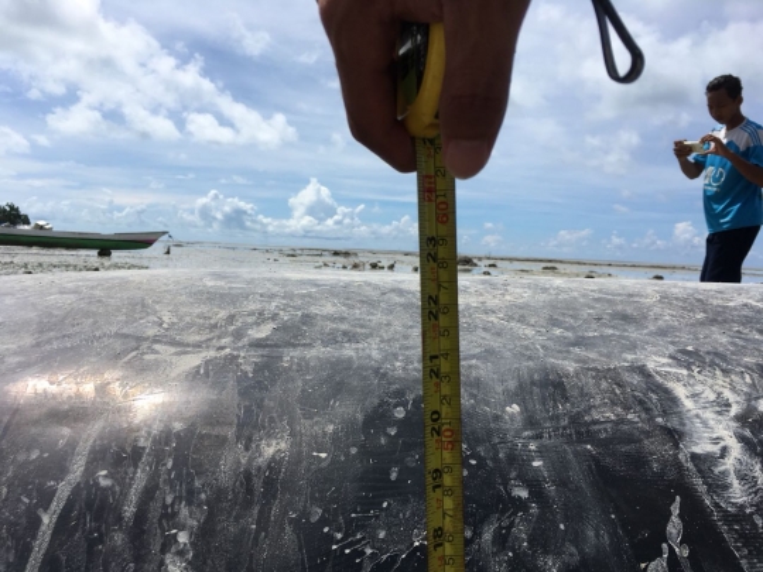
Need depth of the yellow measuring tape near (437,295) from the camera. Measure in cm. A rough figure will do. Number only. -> 38
